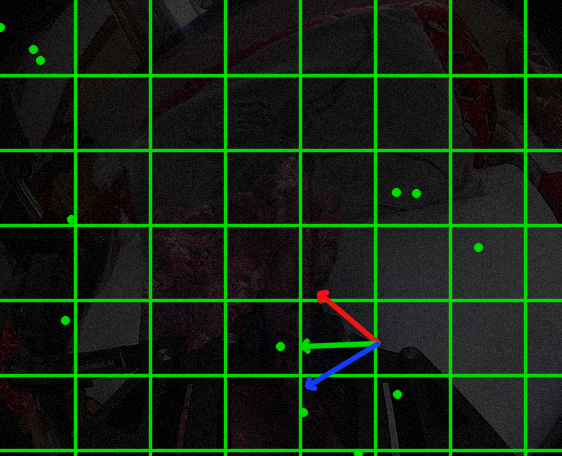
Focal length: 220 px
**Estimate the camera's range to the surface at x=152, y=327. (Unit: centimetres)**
16.1 cm.

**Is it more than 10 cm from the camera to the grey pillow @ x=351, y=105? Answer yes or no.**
Yes.

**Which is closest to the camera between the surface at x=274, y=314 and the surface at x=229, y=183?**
The surface at x=274, y=314.

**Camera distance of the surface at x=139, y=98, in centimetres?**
47.6 cm.

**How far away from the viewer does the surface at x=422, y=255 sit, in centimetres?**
19.3 cm.

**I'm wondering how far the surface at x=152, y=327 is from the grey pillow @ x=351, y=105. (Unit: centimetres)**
29.8 cm.

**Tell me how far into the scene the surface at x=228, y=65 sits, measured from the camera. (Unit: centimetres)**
24.0 cm.

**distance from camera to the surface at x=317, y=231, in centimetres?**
11.4 cm.

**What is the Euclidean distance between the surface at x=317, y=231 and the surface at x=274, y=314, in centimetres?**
4.9 cm.

